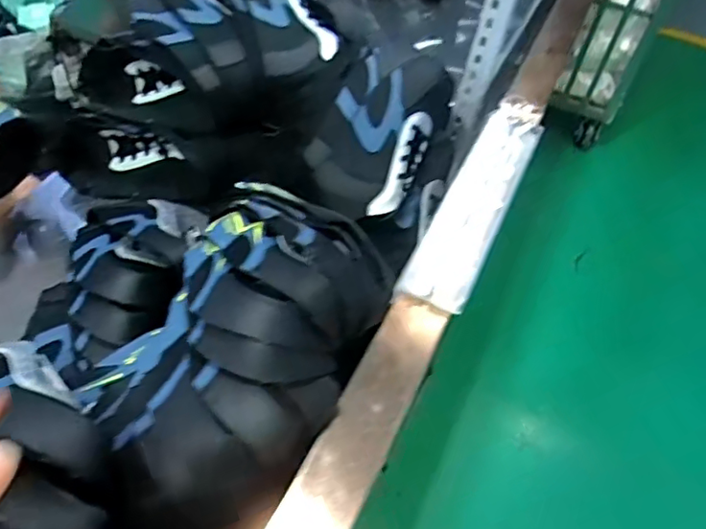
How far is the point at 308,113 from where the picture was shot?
707mm

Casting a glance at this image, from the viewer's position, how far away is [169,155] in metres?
0.843

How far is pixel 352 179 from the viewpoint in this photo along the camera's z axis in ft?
2.102

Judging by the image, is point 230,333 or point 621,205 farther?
point 621,205

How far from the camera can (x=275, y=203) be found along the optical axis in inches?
22.17

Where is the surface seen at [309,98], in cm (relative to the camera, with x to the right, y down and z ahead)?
(-5.2, -19.7, 69.3)

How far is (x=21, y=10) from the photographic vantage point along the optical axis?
1333 mm

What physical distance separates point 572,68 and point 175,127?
1688mm

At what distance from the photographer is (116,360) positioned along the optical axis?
54.9 centimetres

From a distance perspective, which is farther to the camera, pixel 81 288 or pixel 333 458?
pixel 81 288

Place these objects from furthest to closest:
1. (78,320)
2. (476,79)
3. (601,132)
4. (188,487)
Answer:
(601,132), (476,79), (78,320), (188,487)

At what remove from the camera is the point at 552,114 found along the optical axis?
2094mm

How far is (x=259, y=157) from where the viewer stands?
76.3 cm

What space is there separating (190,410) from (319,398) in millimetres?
96

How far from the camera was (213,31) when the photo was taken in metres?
0.705

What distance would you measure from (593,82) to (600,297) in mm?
747

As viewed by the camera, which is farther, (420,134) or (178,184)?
(178,184)

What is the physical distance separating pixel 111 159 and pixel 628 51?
67.99 inches

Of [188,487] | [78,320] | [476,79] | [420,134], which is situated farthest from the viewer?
[476,79]

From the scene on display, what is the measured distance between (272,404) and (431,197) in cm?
38.4

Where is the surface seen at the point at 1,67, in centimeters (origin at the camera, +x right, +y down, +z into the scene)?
(-71.3, -40.0, 118.9)

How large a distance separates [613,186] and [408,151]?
1.805 meters

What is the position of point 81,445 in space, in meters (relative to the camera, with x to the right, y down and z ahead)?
(-0.178, 0.119, 0.384)
